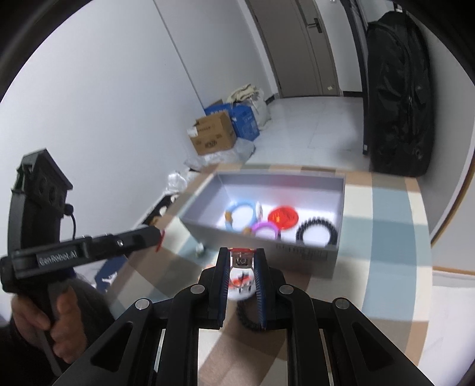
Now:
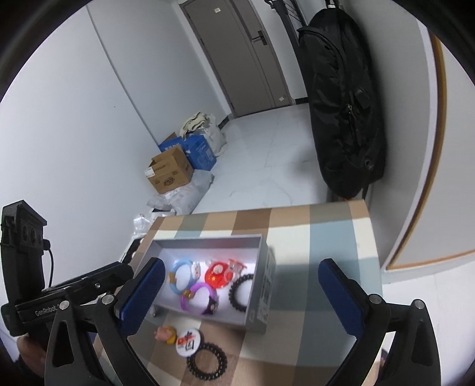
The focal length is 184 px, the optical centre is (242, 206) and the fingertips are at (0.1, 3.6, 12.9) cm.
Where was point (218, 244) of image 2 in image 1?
[291, 183]
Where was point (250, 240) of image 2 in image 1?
[330, 181]
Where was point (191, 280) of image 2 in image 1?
[254, 218]
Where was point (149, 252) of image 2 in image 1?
[209, 187]
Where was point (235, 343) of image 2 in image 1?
[300, 283]
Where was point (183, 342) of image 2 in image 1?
[237, 284]
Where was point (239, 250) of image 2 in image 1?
[313, 193]
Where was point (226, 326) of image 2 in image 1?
[300, 255]
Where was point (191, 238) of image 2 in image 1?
[261, 174]
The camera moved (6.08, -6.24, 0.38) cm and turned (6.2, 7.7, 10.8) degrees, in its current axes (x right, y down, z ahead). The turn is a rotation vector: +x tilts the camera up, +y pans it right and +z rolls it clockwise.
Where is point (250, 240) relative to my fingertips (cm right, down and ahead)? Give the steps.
In image 1: (330, 181)
Lens distortion: too large to triangulate
Estimated depth ~ 20.3 cm
Right of the camera = (x - centre x) * depth / focal length = (250 - 242) * 20.3 / 184 = 0.9 cm
Down from the camera = (y - centre y) * depth / focal length = (240 - 206) * 20.3 / 184 = 3.8 cm
From the fingertips = (right, down, depth) - fingertips = (0.9, 3.8, 20.3) - (0.1, 3.6, 12.9) = (0.8, 0.2, 7.4) cm
Would closing now pinch that exact spot? no
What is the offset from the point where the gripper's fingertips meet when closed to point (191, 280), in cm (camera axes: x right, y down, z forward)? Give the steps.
In image 1: (254, 218)
Lens distortion: too large to triangulate
Estimated depth ~ 24.4 cm
Right of the camera ~ -7.3 cm
Down from the camera ~ 10.7 cm
From the fingertips = (right, down, depth) - fingertips = (-7.3, 10.7, 24.4) - (0.1, 3.6, 12.9) = (-7.4, 7.1, 11.5) cm
Would closing now pinch that exact spot? no
